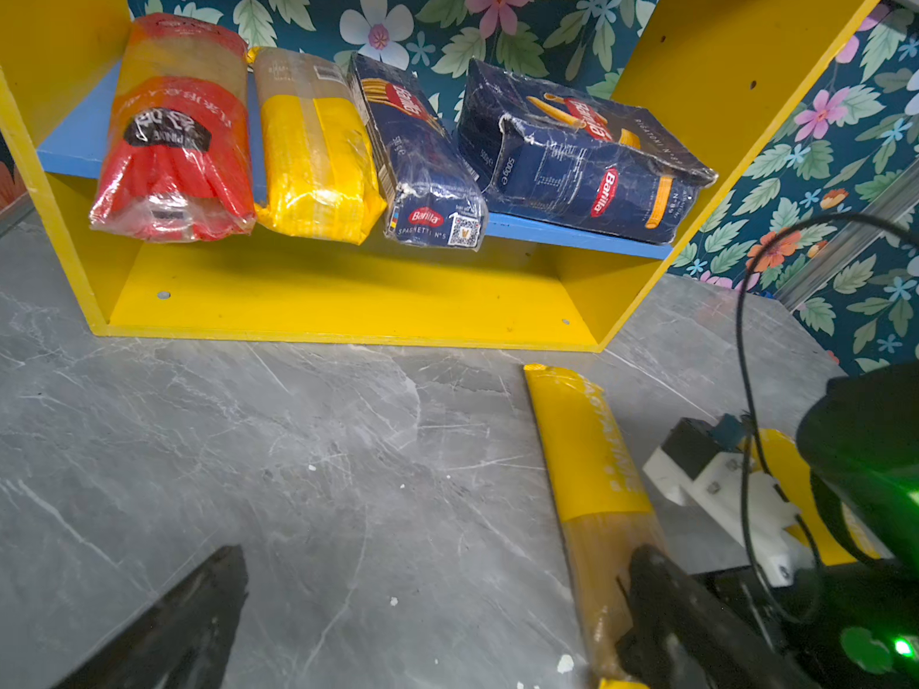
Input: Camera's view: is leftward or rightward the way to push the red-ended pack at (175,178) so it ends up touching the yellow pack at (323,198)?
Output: rightward
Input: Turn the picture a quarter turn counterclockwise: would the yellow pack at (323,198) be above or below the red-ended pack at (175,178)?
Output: above
